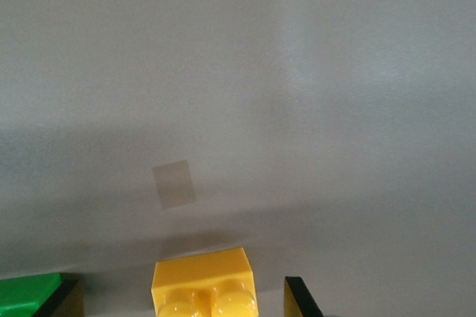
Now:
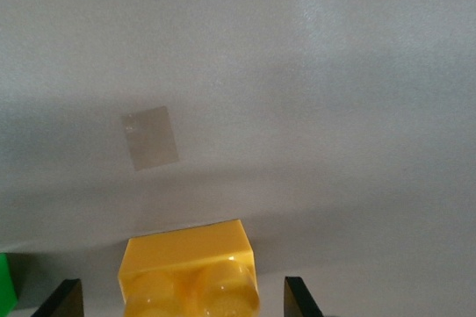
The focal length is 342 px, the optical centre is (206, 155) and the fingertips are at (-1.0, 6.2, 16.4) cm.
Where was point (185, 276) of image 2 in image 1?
[201, 291]
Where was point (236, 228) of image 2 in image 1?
[240, 254]
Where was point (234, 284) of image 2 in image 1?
[238, 297]
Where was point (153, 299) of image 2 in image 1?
[177, 309]
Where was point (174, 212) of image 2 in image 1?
[191, 241]
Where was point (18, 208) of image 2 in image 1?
[71, 237]
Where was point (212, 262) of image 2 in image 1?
[221, 280]
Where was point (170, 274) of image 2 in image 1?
[189, 289]
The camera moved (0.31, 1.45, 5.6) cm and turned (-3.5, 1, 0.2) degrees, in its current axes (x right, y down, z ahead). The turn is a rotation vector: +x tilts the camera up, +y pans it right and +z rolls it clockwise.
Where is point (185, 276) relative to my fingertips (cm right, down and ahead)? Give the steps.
Same point in image 1: (201, 291)
Lens distortion: small, but the shift is too small to rely on once the turn is undone
Estimated depth ≈ 16.0 cm
Right of the camera = (x − centre x) × depth ÷ focal length = (185 − 206) × 16.0 ÷ 342 = -1.0 cm
Down from the camera = (y − centre y) × depth ÷ focal length = (276 − 155) × 16.0 ÷ 342 = 5.7 cm
Offset = (right, down, depth) − fingertips = (-1.0, 5.7, 16.0) − (-1.0, 6.2, 16.4) = (0.0, -0.5, -0.4) cm
Between the fingers? yes
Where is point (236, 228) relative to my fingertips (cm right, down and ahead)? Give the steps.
Same point in image 1: (240, 254)
Lens distortion: small
With the camera's turn undone = (240, 254) rotated by (3.5, -1, -0.2) degrees = (234, 231)
Shift in y = 231 − 228 = 3 px, too small to triangulate
Estimated depth ≈ 18.5 cm
Right of the camera = (x − centre x) × depth ÷ focal length = (236 − 206) × 18.5 ÷ 342 = 1.6 cm
Down from the camera = (y − centre y) × depth ÷ focal length = (228 − 155) × 18.5 ÷ 342 = 3.9 cm
Offset = (right, down, depth) − fingertips = (1.6, 3.9, 18.5) − (-1.0, 6.2, 16.4) = (2.6, -2.3, 2.1) cm
Between the fingers? no
